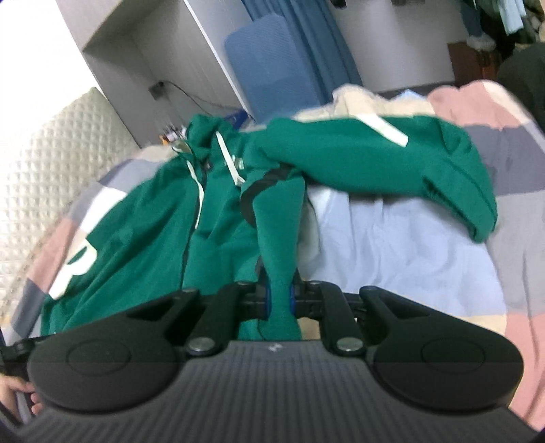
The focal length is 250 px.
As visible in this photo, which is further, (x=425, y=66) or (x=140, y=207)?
(x=425, y=66)

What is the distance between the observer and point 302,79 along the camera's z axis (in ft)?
3.660

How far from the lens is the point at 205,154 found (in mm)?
647

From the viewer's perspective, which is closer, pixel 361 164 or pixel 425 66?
pixel 361 164

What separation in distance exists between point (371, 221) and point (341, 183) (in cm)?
7.0

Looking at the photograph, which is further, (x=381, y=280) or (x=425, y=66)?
(x=425, y=66)

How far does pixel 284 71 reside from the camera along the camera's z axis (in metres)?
1.113

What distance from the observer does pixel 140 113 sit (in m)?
1.185

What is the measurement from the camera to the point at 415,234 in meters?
0.259

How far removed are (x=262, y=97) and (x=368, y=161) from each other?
1.093 metres

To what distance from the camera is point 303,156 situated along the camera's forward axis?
0.372 m

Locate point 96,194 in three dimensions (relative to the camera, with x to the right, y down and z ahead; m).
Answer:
(-0.613, -0.066, 0.693)

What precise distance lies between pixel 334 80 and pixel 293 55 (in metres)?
0.766

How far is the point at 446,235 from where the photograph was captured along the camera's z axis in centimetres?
23.1

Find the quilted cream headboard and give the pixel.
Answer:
(41,177)

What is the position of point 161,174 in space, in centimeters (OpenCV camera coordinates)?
(-31.6, -10.7, 63.0)

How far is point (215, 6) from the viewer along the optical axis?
3.645ft

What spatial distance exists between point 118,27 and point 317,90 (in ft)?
3.731
